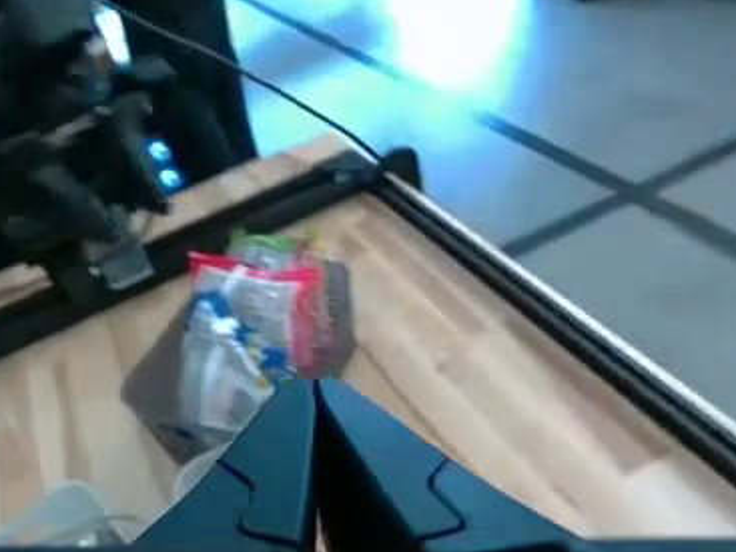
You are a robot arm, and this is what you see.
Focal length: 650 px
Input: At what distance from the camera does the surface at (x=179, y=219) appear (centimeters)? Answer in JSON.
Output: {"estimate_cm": 82.9}
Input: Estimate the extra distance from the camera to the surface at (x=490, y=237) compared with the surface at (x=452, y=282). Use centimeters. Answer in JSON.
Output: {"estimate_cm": 145.7}
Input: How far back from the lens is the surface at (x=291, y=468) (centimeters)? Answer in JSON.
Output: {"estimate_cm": 7.2}
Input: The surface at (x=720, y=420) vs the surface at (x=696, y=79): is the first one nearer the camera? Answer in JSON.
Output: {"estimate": true}
